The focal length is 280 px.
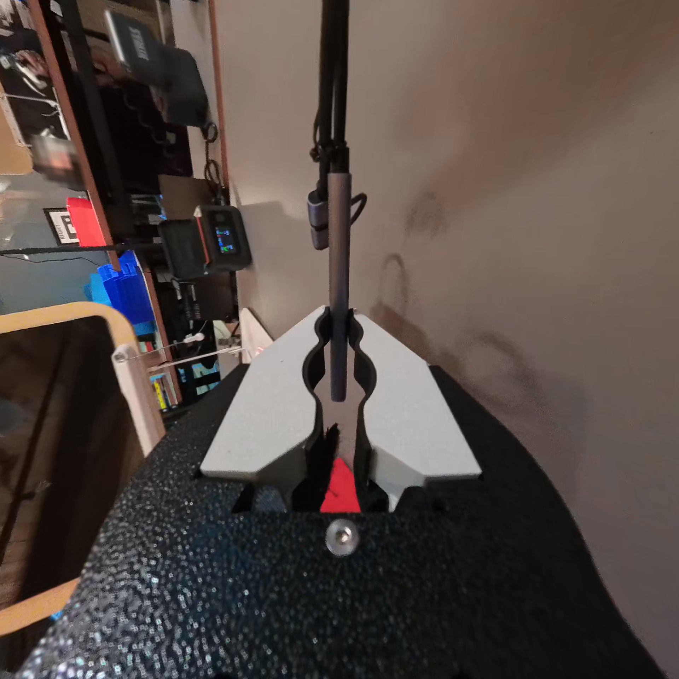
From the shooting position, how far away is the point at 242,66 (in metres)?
0.275

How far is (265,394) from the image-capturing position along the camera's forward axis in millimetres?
84

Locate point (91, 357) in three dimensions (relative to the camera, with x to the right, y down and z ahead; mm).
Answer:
(-295, 21, 339)

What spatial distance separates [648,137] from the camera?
9.0cm

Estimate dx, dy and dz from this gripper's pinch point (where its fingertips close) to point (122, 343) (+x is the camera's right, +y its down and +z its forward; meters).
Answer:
(-0.266, 0.020, 0.197)

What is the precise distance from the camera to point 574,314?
4.55 inches

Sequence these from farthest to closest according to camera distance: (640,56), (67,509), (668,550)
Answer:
(67,509), (668,550), (640,56)

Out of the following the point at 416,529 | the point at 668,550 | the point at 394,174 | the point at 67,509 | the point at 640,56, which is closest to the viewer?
the point at 416,529

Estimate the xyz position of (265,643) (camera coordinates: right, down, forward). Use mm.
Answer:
(-10, 42, 39)

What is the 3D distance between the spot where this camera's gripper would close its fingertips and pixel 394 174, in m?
0.090

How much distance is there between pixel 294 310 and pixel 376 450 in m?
0.259

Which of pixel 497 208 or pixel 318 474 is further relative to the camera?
pixel 318 474

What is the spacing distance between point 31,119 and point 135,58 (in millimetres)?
1287

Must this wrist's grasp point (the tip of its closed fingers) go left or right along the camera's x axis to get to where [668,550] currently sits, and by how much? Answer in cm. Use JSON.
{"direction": "right", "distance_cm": 12.6}

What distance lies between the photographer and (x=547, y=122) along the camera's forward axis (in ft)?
0.356

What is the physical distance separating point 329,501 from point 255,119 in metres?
0.381

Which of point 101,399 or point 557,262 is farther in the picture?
point 101,399

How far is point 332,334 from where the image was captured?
0.135 meters

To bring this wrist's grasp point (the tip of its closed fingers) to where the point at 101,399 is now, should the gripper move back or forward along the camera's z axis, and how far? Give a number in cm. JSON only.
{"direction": "forward", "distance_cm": 19.0}

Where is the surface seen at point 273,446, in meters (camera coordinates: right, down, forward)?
(-0.016, 0.026, 0.069)

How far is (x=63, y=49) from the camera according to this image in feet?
3.377

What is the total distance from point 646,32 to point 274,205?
0.265 m

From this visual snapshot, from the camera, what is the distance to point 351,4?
16.3 centimetres

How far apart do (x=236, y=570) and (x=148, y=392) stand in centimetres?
38.1

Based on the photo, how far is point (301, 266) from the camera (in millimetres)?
279

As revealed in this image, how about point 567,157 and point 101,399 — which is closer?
point 567,157

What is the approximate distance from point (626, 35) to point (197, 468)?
17.5 cm
